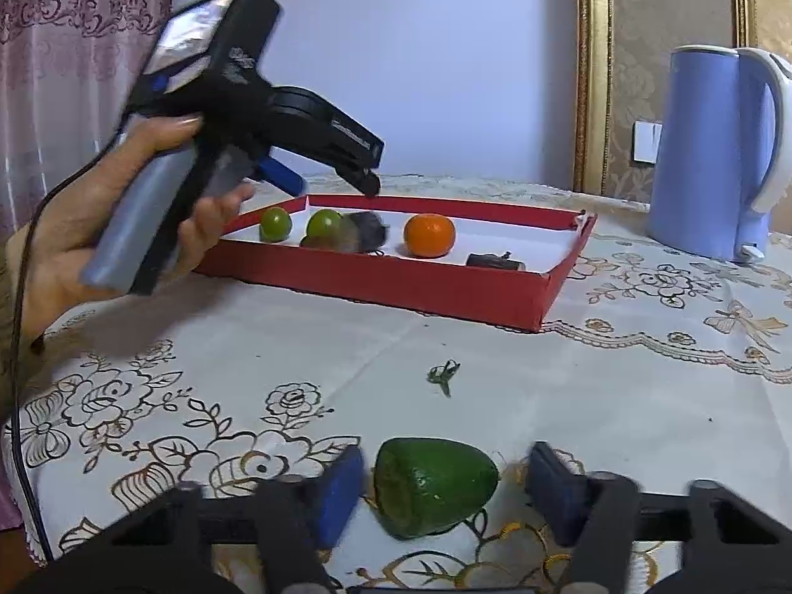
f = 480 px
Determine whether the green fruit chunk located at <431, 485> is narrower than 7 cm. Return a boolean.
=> true
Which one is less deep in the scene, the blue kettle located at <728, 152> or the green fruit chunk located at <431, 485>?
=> green fruit chunk
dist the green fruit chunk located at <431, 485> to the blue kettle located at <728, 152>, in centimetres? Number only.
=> 45.9
